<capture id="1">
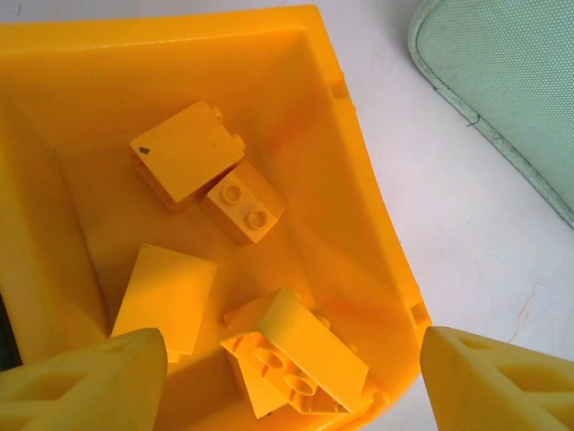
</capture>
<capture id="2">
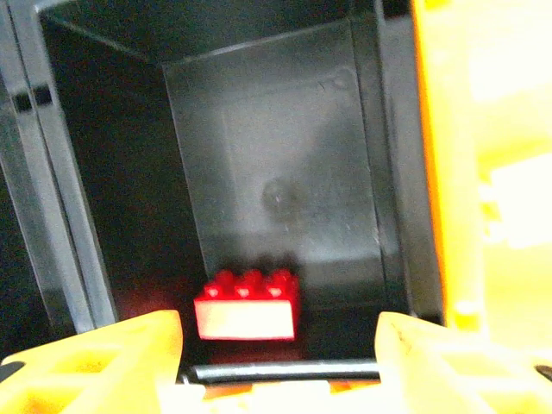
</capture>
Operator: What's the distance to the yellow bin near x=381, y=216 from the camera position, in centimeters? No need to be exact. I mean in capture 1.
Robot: 13
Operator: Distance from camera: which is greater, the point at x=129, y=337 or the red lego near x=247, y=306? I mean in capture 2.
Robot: red lego near x=247, y=306
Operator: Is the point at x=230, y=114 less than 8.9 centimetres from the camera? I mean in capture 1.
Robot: no
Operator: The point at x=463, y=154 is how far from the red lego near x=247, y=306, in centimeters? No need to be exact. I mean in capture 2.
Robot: 11
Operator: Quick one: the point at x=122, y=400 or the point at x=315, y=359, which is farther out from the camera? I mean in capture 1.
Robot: point at x=315, y=359
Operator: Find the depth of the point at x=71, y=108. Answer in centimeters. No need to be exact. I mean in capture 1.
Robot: 13
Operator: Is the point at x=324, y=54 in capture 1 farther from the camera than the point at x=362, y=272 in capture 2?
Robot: no
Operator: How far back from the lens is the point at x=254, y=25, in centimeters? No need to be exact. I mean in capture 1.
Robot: 12
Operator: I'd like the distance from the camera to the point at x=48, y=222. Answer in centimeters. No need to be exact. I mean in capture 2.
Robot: 12
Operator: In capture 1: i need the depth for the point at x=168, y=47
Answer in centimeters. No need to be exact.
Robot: 11
